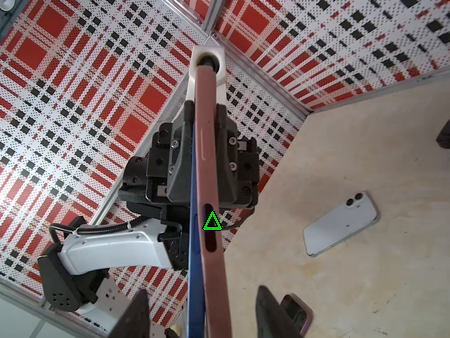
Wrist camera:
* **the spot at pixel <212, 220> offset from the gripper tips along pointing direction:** 2 centimeters.
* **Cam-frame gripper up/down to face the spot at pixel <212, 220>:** Up.
